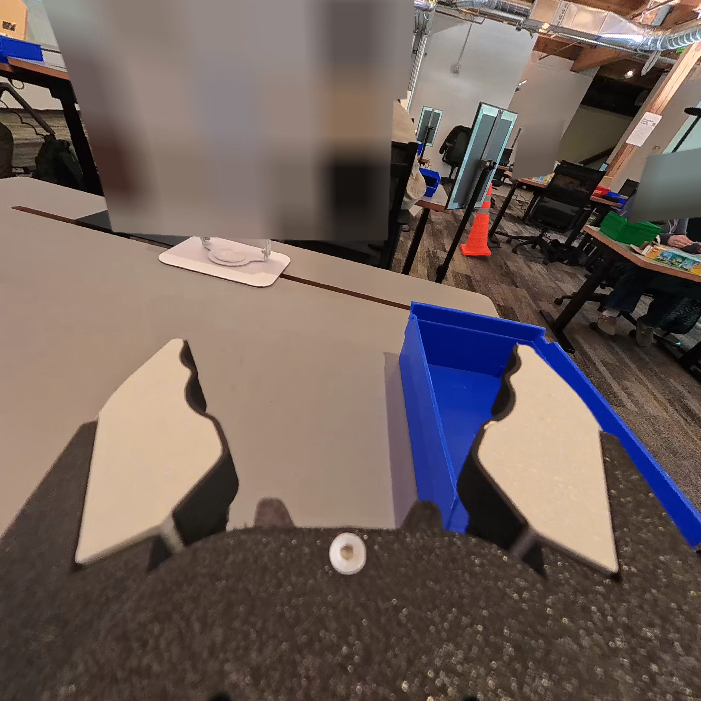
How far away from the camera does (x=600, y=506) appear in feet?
0.198

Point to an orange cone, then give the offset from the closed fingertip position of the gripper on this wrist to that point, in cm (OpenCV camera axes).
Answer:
(479, 231), offset (139.9, -127.5, 303.5)

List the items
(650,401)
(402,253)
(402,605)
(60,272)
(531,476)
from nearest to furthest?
1. (402,605)
2. (531,476)
3. (60,272)
4. (650,401)
5. (402,253)

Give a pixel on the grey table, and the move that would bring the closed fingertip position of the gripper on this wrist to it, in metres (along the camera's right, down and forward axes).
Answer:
[288,360], offset (-0.090, 0.024, 0.284)

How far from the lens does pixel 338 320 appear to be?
53.4 centimetres

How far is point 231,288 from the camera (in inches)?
21.35

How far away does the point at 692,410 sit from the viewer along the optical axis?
1.875m

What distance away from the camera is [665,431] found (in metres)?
1.659

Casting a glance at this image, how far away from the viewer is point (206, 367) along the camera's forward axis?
0.388 metres

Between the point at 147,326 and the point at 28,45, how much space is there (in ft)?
8.311

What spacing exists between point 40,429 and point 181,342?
1.003 ft

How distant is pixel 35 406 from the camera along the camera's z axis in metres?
0.303

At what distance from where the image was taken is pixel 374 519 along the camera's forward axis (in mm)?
285

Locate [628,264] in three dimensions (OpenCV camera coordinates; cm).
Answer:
(203.7, -63.3, 215.5)

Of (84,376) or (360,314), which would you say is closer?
(84,376)

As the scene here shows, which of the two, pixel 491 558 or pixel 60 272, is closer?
pixel 491 558

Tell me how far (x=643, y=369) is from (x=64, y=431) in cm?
305.0

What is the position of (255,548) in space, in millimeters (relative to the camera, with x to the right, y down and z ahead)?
(-16, 33, 49)

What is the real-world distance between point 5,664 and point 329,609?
45mm
